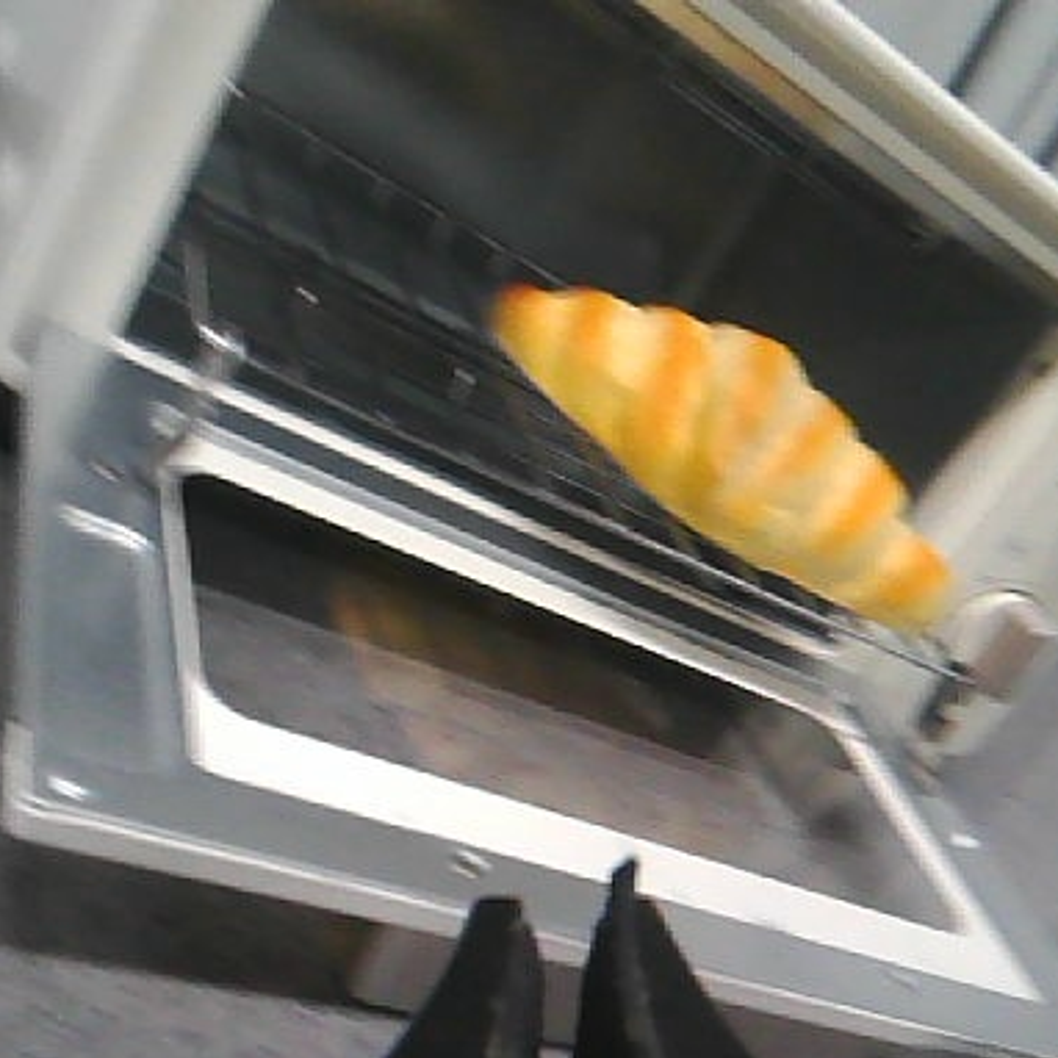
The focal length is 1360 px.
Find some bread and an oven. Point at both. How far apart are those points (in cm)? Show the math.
Bread: at (707, 408), depth: about 35.5 cm
Oven: at (375, 657), depth: about 37.0 cm
Gap in the image plane: about 11.0 cm
Depth gap = 37.0 - 35.5 = 1.5 cm
Distance = sqrt(gap in the image plane^2 + depth gap^2) = sqrt(11.0^2 + 1.5^2) = 11.1 cm
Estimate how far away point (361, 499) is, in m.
0.356
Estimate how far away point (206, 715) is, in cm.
25.3
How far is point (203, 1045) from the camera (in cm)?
23.5
